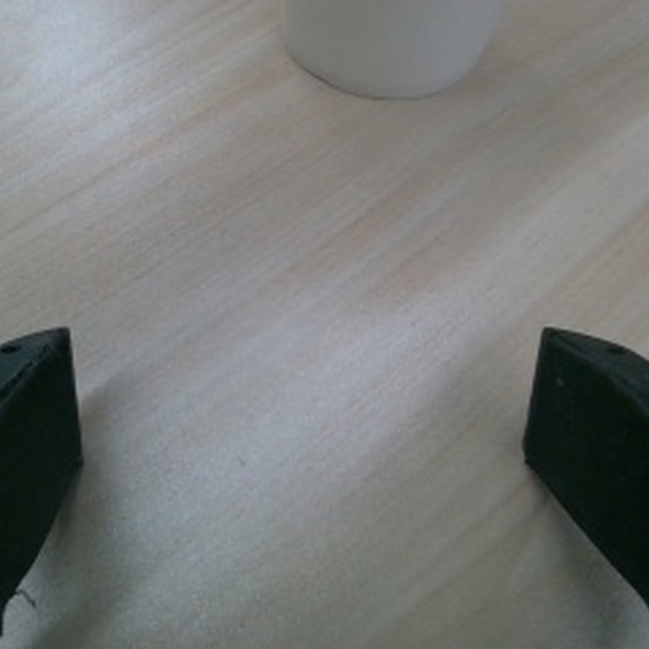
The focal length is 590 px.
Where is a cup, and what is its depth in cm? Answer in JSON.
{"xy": [388, 47], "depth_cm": 13.9}
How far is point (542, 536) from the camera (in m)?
0.103
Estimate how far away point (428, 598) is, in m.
0.098
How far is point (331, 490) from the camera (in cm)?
10.8
